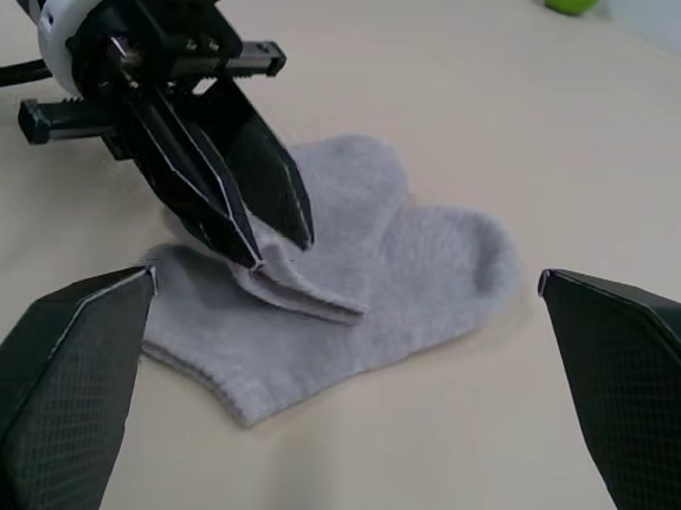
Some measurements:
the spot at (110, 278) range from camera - 3 inches
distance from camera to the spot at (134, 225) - 10 inches
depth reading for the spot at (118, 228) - 10 inches
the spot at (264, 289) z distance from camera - 8 inches
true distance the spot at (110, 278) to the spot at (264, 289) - 5 inches
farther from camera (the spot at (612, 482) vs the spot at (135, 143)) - the spot at (135, 143)
